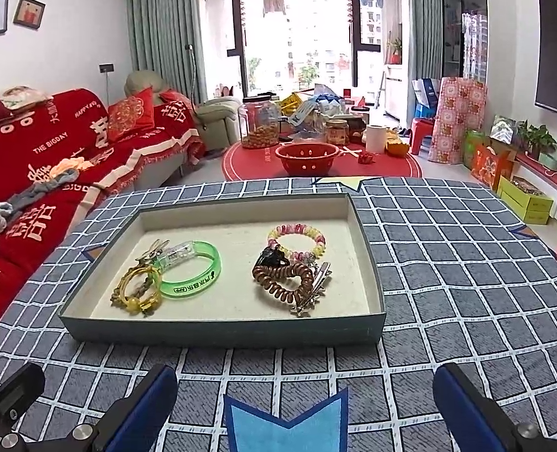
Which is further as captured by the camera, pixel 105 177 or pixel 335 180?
pixel 105 177

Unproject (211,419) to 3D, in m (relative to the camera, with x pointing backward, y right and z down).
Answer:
(-0.172, -0.048, 0.127)

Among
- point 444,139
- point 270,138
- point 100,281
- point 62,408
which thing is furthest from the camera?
point 444,139

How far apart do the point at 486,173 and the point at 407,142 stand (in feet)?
3.87

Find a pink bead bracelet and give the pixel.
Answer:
[298, 237]

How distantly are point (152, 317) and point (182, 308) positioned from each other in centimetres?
3.2

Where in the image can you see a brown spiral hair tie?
(283, 281)

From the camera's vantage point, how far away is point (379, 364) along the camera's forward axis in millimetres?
196

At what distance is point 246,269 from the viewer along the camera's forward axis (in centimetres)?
30.9

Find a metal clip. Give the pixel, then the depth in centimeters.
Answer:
(315,291), 26.1 centimeters

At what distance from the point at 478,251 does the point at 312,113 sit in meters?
1.10

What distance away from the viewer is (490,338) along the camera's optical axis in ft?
0.66

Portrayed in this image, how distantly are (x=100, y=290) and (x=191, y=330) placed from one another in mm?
160

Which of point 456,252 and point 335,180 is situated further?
point 335,180

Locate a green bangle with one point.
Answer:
(194, 271)

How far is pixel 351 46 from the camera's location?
13.139 ft

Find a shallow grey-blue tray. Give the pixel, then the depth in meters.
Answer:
(223, 331), 0.210 meters

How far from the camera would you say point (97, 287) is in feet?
0.96

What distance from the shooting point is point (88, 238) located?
43.5 cm

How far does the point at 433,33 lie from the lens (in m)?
2.55

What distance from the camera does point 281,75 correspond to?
4322 millimetres

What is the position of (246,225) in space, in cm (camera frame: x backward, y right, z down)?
(-39.2, -4.2, -0.1)
